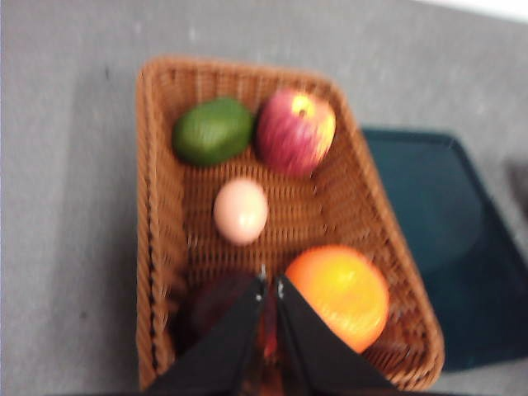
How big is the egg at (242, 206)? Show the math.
Actual size: about 5.2 cm
Endpoints: (227, 238), (255, 182)
Size in pixels = sqrt((255 - 227)^2 + (238 - 182)^2) = 63 px
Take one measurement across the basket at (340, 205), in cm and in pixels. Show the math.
Actual size: about 19.9 cm
Endpoints: (139, 222), (396, 223)
Size in pixels = sqrt((396 - 139)^2 + (223 - 222)^2) = 257 px
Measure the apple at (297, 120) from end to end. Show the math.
Actual size: about 7.6 cm
Endpoints: (282, 172), (306, 93)
Size in pixels = sqrt((306 - 282)^2 + (172 - 93)^2) = 83 px
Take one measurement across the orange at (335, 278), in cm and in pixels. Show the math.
Actual size: about 7.2 cm
Endpoints: (311, 249), (381, 331)
Size in pixels = sqrt((381 - 311)^2 + (331 - 249)^2) = 108 px
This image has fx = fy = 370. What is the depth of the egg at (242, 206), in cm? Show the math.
Distance = focal length * actual size / size in pixels = 370 * 5.2 / 63 = 30.5 cm
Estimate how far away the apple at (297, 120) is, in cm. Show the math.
Distance = focal length * actual size / size in pixels = 370 * 7.6 / 83 = 33.9 cm
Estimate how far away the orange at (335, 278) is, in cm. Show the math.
Distance = focal length * actual size / size in pixels = 370 * 7.2 / 108 = 24.7 cm
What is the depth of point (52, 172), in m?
0.317
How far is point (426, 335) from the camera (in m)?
0.263
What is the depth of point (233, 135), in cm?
32.0
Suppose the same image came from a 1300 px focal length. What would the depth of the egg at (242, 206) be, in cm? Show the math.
Distance = focal length * actual size / size in pixels = 1300 * 5.2 / 63 = 107.3 cm
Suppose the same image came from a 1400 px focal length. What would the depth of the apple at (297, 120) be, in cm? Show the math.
Distance = focal length * actual size / size in pixels = 1400 * 7.6 / 83 = 128.2 cm
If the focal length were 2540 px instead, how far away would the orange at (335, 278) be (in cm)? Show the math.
Distance = focal length * actual size / size in pixels = 2540 * 7.2 / 108 = 169.3 cm
